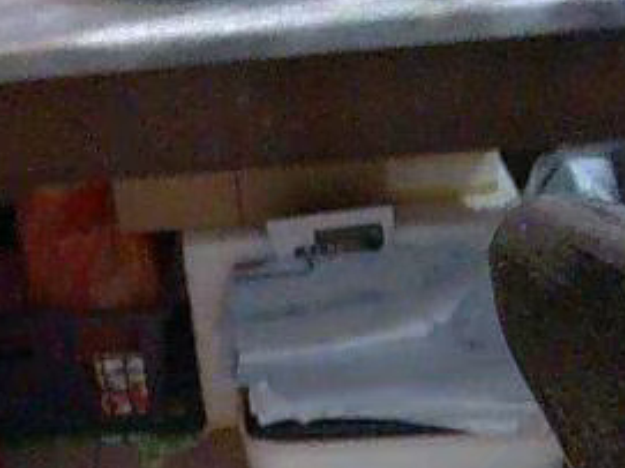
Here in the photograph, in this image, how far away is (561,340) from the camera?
97mm

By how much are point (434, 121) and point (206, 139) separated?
0.387 feet

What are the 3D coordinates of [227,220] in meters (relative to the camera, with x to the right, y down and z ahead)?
(-0.096, -0.016, 1.043)

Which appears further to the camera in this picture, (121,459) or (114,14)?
(121,459)

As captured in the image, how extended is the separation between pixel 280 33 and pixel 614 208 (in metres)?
0.355

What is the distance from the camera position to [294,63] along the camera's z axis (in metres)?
0.454

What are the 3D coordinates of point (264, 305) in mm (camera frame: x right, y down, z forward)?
(-52, 73, 981)

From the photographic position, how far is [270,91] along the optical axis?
46.5 centimetres

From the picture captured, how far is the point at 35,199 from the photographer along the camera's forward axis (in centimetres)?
107.2

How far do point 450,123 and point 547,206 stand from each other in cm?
39.7

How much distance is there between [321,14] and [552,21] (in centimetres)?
10.6

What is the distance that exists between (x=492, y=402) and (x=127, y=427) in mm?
518

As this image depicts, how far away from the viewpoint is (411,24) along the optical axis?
43.9cm

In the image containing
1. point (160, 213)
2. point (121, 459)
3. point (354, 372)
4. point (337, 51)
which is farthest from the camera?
point (121, 459)

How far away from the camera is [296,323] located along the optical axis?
950 mm

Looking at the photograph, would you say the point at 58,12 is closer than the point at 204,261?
Yes

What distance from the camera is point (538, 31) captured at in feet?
1.466

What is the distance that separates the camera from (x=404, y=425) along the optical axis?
92.0 centimetres

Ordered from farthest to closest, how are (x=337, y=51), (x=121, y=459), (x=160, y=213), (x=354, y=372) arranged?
(x=121, y=459) > (x=160, y=213) > (x=354, y=372) > (x=337, y=51)

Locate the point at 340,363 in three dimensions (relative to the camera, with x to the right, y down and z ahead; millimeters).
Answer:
(24, 121, 916)

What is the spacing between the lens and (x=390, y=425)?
3.016 feet

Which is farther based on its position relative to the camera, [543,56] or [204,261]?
[204,261]

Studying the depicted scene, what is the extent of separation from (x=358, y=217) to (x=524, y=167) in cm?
25.7
